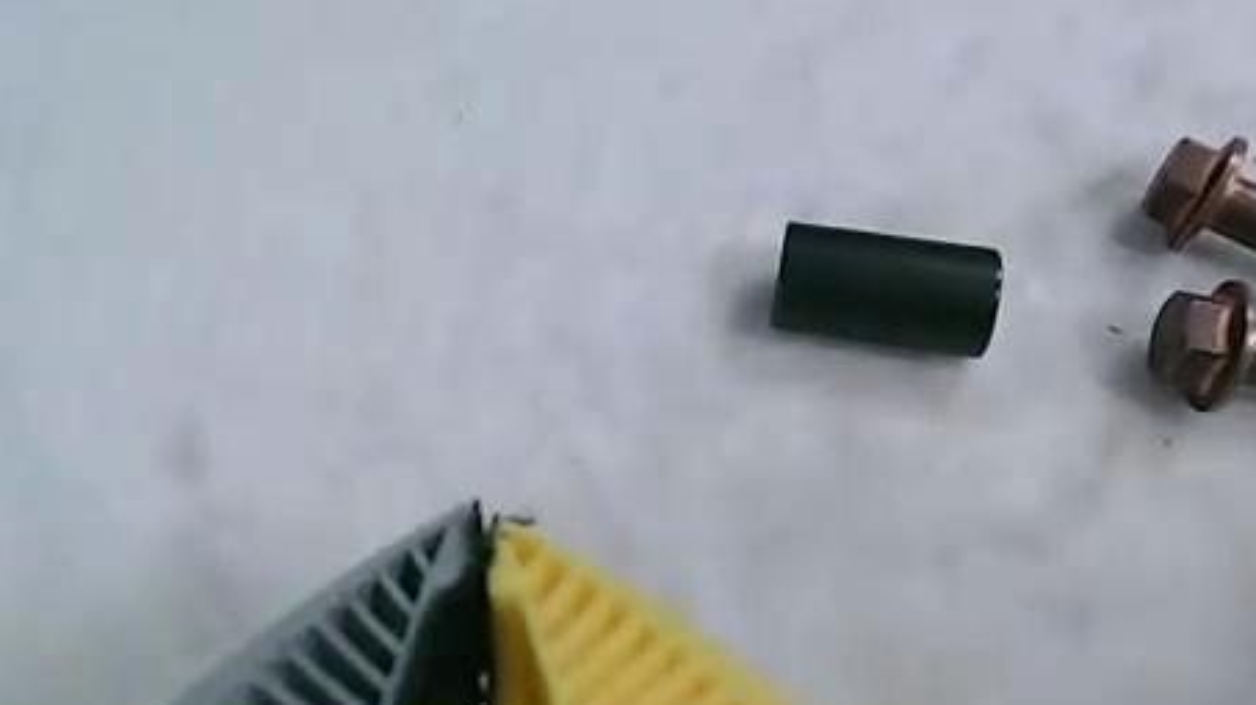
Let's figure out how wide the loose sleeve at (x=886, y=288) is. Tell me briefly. A grasp on the loose sleeve at (x=886, y=288) requires a jaw opening of about 0.017m.
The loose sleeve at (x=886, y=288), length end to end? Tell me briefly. Along its longest axis, the loose sleeve at (x=886, y=288) measures 0.032m.
